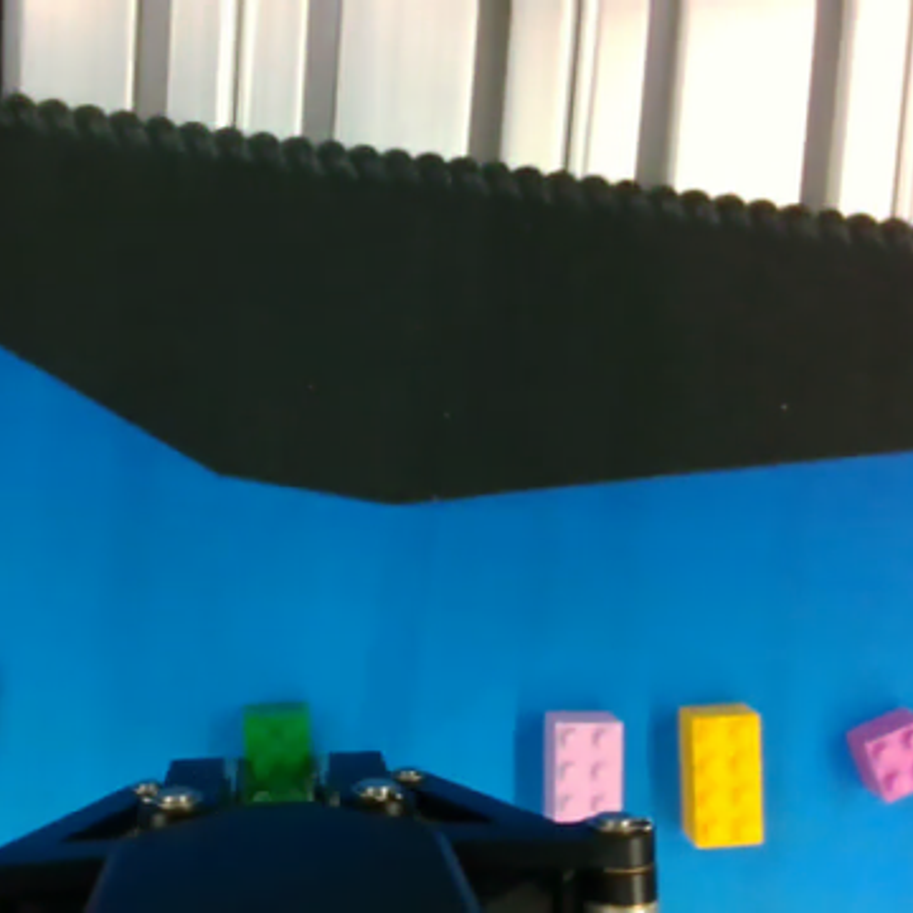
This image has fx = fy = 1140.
Which way would a fan aimed from the yellow block at (721, 731) at the pink block at (579, 734) push the air, right or left as seen by the camera? -> Left
Is the x-value of the yellow block at (721, 731) larger than that of the pink block at (579, 734) in the image? -> Yes
